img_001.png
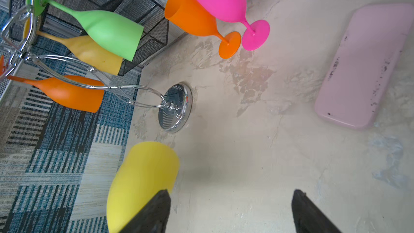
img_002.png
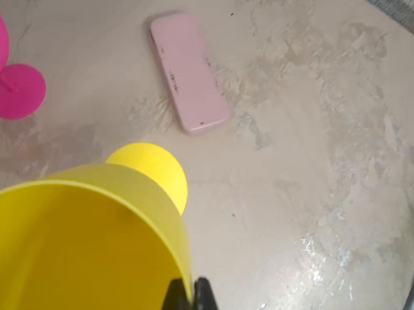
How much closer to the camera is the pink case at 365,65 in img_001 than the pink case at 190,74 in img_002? 178 millimetres
